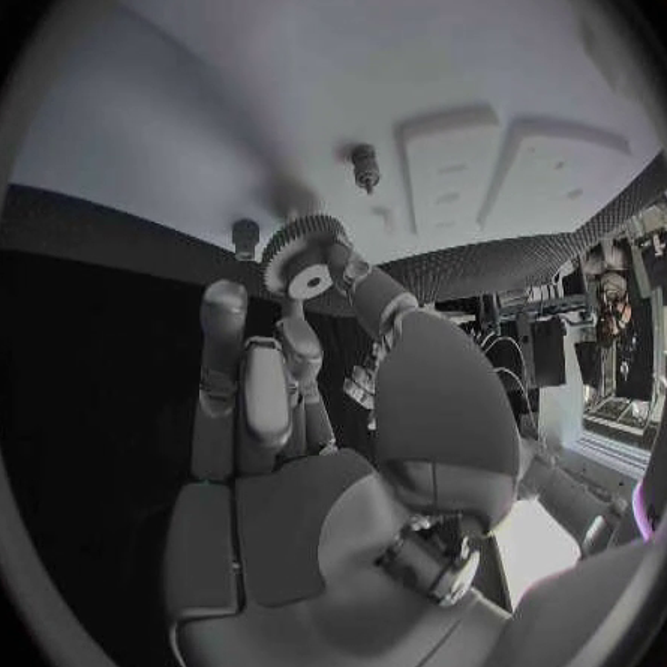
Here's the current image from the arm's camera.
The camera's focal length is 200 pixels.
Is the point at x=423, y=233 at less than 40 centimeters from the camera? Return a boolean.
true

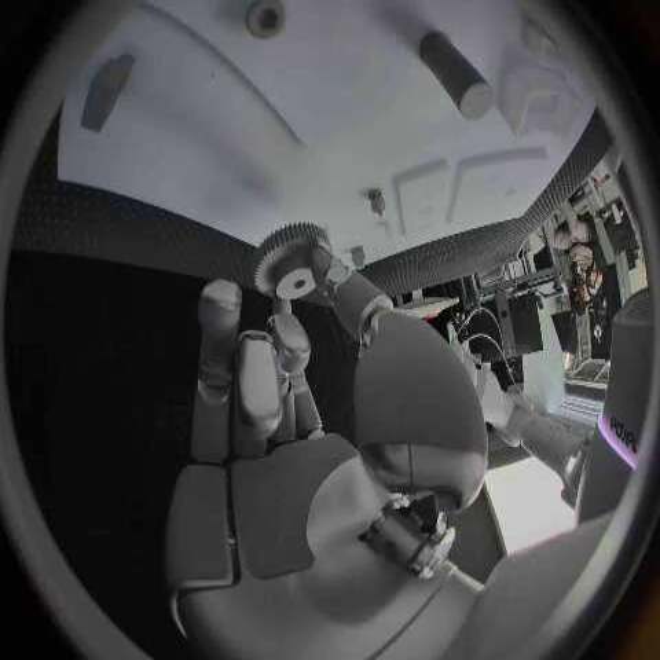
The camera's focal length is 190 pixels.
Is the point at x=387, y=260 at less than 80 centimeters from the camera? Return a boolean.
true

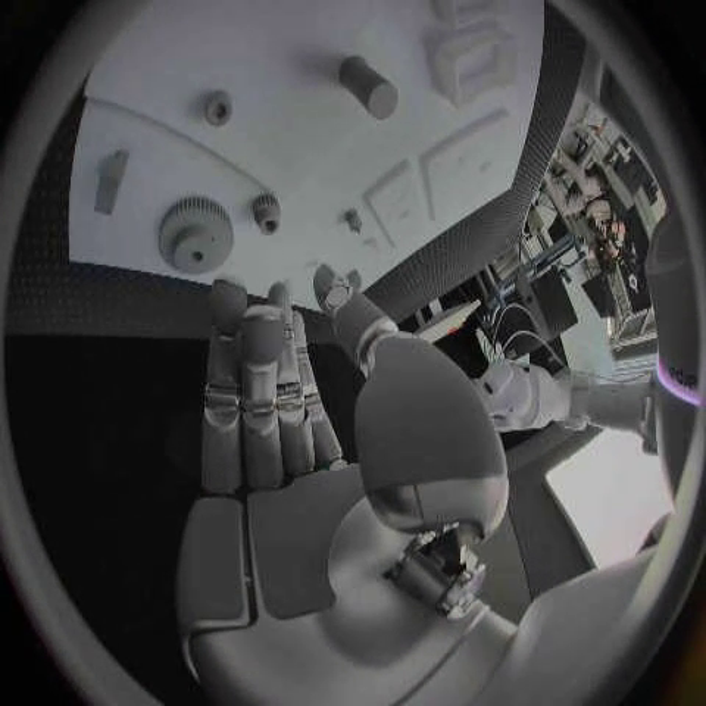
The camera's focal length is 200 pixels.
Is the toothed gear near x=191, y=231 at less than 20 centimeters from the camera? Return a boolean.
true

